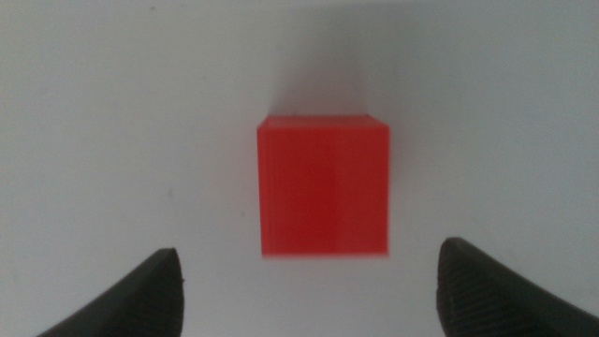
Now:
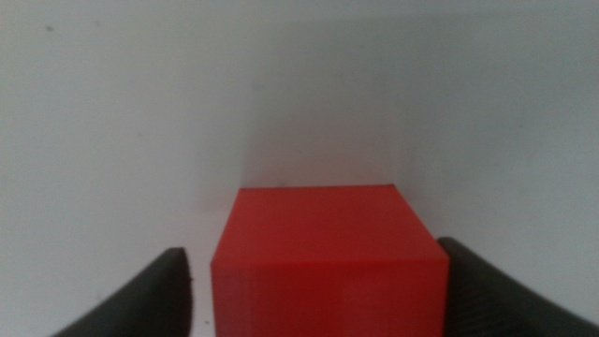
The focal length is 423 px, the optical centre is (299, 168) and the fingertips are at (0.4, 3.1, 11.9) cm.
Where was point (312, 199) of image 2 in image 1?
[314, 119]
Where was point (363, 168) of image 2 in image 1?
[347, 102]
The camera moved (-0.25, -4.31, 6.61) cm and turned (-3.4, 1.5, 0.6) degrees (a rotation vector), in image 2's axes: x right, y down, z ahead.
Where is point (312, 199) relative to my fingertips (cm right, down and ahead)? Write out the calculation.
Match in image 1: (314, 119)
Lens distortion: small
Corrected for the turn = (314, 119) rotated by (3.4, -1.5, -0.6) degrees = (302, 93)
Disparity in y = 93 - 199 = -106 px
Pixels from centre = 93 - 168 = -75 px
Depth = (focal length × move down - pixels from centre × move ahead) / disparity = (423 × (-4.31) - (-75) × 6.61) / (-106) = (-1823.13 - (-495.75)) / (-106) = -1327.38 / (-106) = 12.5 cm
Right of the camera = (x - centre x) × depth / focal length = (312 - 299) × 12.5 / 423 = 0.4 cm
Down from the camera = (y - centre y) × depth / focal length = (199 - 168) × 12.5 / 423 = 0.9 cm
Offset = (right, down, depth) - fingertips = (0.4, 0.9, 12.5) - (0.4, 3.1, 11.9) = (0.0, -2.2, 0.6) cm
If I closed now, would that point be between the fingertips? no
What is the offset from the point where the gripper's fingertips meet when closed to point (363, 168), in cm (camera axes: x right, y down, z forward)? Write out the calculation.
Match in image 1: (347, 102)
Lens distortion: small
Corrected for the turn = (347, 102) rotated by (3.4, -1.5, -0.6) degrees = (335, 76)
Disparity in y = 76 - 168 = -92 px
Pixels from centre = 76 - 168 = -92 px
Depth = (focal length × move down - pixels from centre × move ahead) / disparity = (423 × (-4.31) - (-92) × 6.61) / (-92) = (-1823.13 - (-608.12)) / (-92) = -1215.01 / (-92) = 13.2 cm
Right of the camera = (x - centre x) × depth / focal length = (363 - 299) × 13.2 / 423 = 2.0 cm
Down from the camera = (y - centre y) × depth / focal length = (168 - 168) × 13.2 / 423 = 0.0 cm
Offset = (right, down, depth) - fingertips = (2.0, 0.0, 13.2) - (0.4, 3.1, 11.9) = (1.6, -3.1, 1.3) cm
If I closed now, would that point be between the fingertips? no
